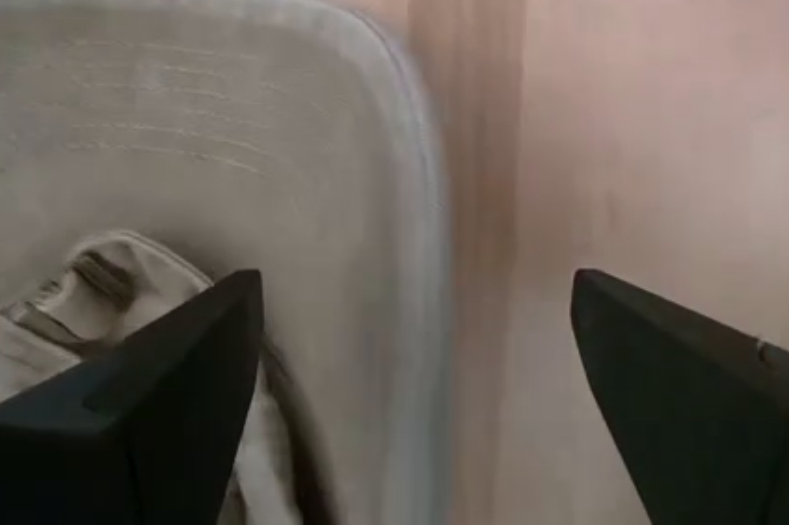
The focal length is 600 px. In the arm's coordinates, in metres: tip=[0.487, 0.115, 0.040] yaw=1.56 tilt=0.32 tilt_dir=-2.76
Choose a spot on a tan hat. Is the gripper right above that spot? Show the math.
Tan hat: at (25, 112)
Where the gripper would land: (430, 259)
Error right in the picture ≈ -0.100 m
Error up in the picture ≈ 0.038 m
Picture right, in the arm's axes = (cos(yaw), sin(yaw)) = (cos(1.56), sin(1.56)) = (0.011, 1.000)
Picture up, in the arm's axes = (-sin(yaw), cos(yaw)) = (-1.000, 0.011)
Move = error right × picture right + error up × picture up = -0.100 × (0.011, 1.000) + 0.038 × (-1.000, 0.011) = (-0.039, -0.100) m
Goal = tip + move = (0.487, 0.115) + (-0.039, -0.100) = (0.448, 0.015) m
Distance to move = √((-0.039)² + (-0.100)²) = 0.107 m
Lined up (within 0.02 m)? 0.107 ≥ 0.02, so no
